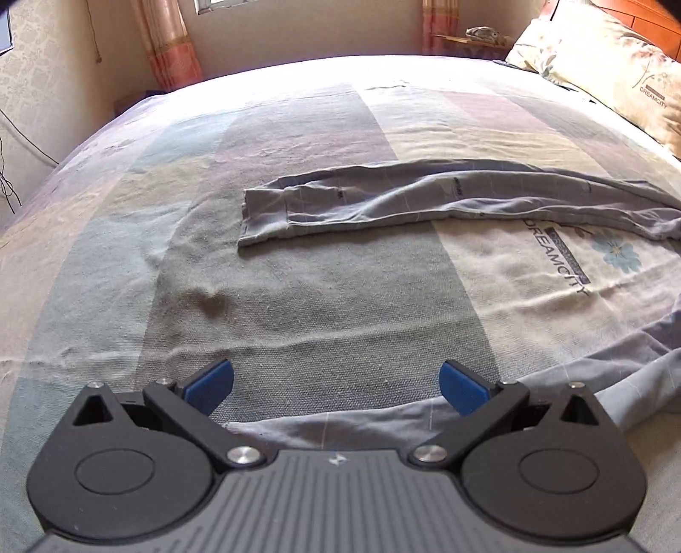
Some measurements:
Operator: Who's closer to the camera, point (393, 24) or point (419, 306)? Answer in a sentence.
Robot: Point (419, 306) is closer.
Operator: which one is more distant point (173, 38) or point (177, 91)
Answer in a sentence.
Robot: I'd go with point (173, 38).
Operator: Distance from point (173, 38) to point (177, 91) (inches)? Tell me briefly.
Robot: Best guess: 38.8 inches.
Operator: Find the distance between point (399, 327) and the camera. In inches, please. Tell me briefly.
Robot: Maybe 7.7 inches.
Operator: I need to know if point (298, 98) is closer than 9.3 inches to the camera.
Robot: no
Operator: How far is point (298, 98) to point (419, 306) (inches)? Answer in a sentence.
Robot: The distance is about 22.4 inches.
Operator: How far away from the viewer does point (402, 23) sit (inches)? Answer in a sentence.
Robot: I'd say 64.3 inches.
